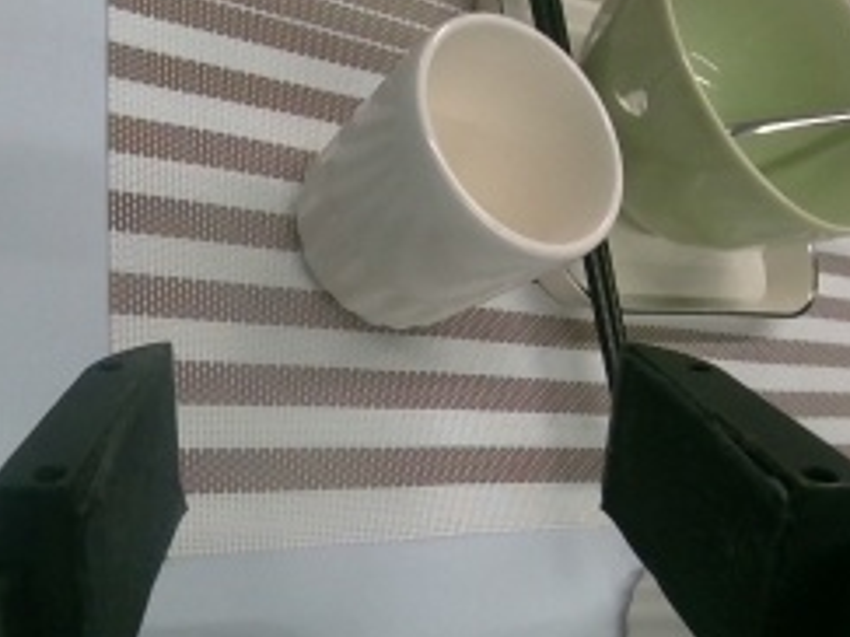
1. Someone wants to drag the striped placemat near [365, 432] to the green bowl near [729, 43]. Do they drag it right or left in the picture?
right
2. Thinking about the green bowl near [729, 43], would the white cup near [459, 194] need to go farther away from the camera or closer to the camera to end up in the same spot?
farther
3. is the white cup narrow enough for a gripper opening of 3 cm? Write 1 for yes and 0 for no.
0
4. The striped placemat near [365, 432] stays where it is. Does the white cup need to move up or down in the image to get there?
down
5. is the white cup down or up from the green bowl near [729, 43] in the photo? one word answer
down
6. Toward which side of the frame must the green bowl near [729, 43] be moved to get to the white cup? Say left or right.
left
